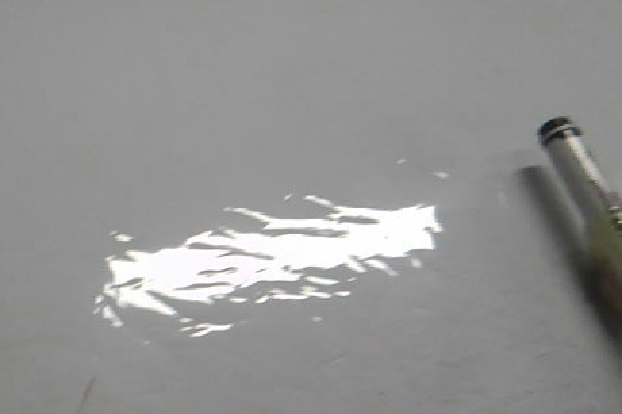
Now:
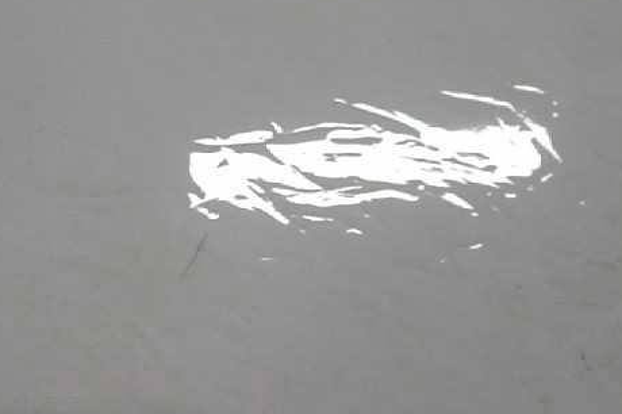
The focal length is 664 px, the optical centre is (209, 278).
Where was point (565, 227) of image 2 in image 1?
[415, 334]
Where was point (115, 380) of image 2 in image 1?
out of view
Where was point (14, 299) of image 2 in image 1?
out of view
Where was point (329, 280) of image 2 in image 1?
[213, 408]
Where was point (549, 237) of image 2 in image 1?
[402, 344]
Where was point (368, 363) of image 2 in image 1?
out of view
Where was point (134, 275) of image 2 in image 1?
out of view
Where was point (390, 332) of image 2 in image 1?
out of view
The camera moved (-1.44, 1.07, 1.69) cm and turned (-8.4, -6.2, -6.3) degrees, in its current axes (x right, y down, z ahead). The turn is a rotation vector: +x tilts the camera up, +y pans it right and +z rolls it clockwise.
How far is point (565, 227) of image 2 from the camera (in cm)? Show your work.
In image 1: (415, 334)
Lens distortion: small
Without the rotation = (415, 334) rotated by (8.4, 6.2, 6.3) degrees = (493, 264)
Shift in x = 493 - 565 = -72 px
Pixels from centre = 493 - 209 = 284 px
Depth = (focal length × move right - pixels from centre × move ahead) / shift = (664 × (-1.44) - 284 × 1.69) / (-72) = (-956.16 - 479.96) / (-72) = -1436.12 / (-72) = 19.9 cm
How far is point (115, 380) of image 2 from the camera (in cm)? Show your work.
In image 1: out of view, so can't triangulate
Depth by eye ≈ 19.4 cm
